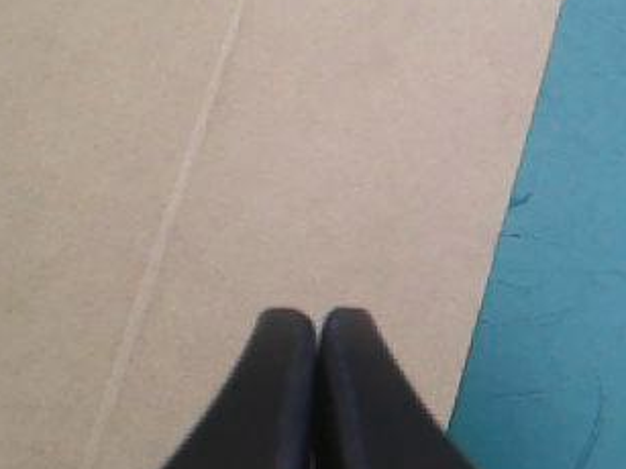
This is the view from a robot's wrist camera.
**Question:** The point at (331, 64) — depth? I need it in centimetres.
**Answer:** 31.5

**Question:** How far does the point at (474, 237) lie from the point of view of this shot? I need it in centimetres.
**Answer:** 30.4

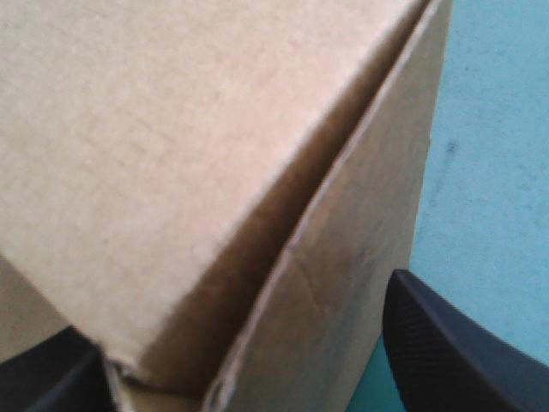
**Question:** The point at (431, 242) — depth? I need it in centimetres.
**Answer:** 24.1

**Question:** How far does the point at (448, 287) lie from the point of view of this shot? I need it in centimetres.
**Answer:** 23.0

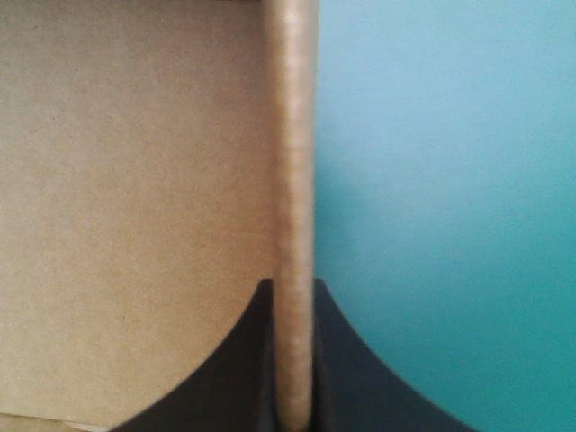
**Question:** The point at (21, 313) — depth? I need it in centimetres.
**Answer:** 17.8

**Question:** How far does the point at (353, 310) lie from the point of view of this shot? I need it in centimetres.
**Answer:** 23.1

